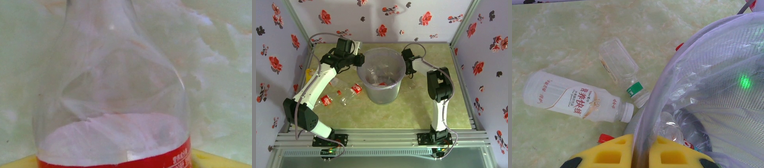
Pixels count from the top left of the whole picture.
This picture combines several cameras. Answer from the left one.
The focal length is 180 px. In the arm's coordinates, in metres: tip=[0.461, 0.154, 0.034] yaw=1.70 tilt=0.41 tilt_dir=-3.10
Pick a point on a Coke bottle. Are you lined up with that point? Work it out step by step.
Coke bottle: pixel (114, 90)
Going straight down, the gripper lands at: (117, 144)
Offset right in the picture ≈ -0.002 m
Offset up in the picture ≈ 0.034 m
Picture right, in the arm's axes = (cos(yaw), sin(yaw)) = (cos(1.70), sin(1.70)) = (-0.129, 0.992)
Picture up, in the arm's axes = (-sin(yaw), cos(yaw)) = (-0.992, -0.129)
Move = offset right · picture right + offset up · picture up = -0.002 · (-0.129, 0.992) + 0.034 · (-0.992, -0.129) = (-0.033, -0.006) m
Target = tip + move = (0.461, 0.154) + (-0.033, -0.006) = (0.428, 0.148) m
Length of the move = √((-0.033)² + (-0.006)²) = 0.034 m
Lined up (within 0.02 m)? 0.034 ≥ 0.02, so no
